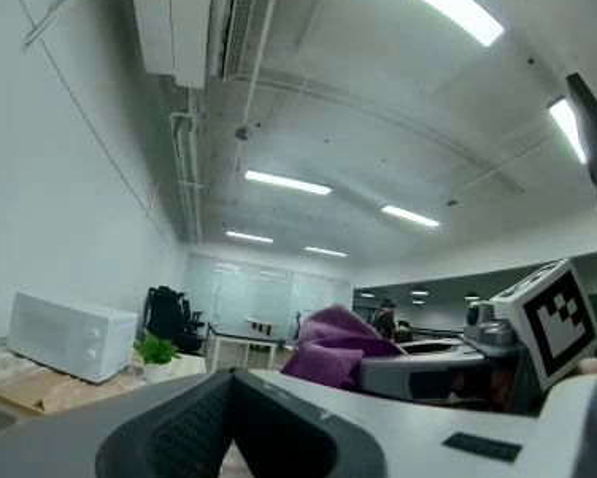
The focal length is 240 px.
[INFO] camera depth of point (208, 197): 5.44 m
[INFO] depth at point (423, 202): 4.82 m
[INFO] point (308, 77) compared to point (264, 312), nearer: point (308, 77)
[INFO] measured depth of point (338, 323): 0.22 m
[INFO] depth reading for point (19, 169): 0.62 m
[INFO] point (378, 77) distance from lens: 2.32 m
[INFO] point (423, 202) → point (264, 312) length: 4.38 m
